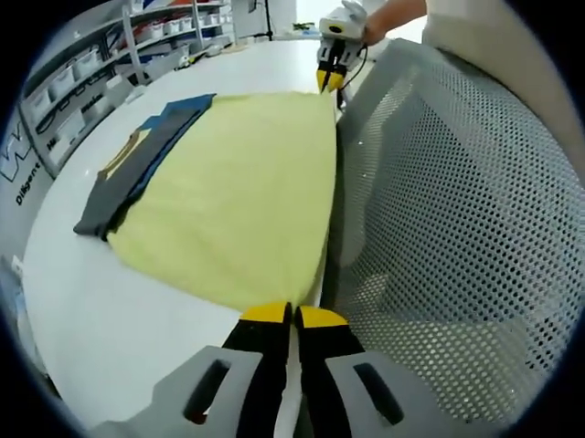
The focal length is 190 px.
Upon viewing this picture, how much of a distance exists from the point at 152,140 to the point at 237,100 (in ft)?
0.60

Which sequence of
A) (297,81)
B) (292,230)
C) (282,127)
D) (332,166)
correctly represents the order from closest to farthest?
1. (292,230)
2. (332,166)
3. (282,127)
4. (297,81)

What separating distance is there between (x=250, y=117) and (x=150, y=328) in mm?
311

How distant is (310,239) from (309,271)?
2.8 cm

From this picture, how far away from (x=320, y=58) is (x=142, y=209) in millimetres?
387

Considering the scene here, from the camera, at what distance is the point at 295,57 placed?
0.58 m

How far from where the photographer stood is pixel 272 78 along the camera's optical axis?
397 millimetres

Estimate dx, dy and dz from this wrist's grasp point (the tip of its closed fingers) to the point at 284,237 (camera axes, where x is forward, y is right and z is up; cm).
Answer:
(3.8, -0.7, 3.4)

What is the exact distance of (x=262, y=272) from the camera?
146mm

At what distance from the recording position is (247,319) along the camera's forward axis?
8.6 cm

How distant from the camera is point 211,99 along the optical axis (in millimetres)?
316

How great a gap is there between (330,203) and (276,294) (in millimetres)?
96

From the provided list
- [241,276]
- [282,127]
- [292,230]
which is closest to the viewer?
[241,276]

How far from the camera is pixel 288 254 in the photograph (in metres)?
0.15

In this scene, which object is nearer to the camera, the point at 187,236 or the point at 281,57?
the point at 187,236

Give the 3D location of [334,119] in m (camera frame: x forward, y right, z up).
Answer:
(0.268, 0.058, 0.153)

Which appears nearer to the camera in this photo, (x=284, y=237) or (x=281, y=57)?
(x=284, y=237)

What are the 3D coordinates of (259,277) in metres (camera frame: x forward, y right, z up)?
(0.143, -0.029, -0.046)

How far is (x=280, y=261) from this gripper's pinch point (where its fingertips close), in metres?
0.03

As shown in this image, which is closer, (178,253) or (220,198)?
(178,253)

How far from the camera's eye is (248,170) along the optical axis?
20.7 centimetres

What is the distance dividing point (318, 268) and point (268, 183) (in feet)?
0.33

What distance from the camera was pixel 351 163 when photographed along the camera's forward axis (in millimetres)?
202

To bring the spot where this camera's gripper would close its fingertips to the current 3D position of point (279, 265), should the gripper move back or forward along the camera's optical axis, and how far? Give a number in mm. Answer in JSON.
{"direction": "forward", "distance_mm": 25}

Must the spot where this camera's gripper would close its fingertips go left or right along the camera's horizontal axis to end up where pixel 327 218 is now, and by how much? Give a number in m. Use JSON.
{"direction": "right", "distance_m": 0.031}

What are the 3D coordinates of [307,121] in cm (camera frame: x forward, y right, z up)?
(26.1, 1.7, 14.3)

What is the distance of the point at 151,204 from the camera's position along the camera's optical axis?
0.605ft
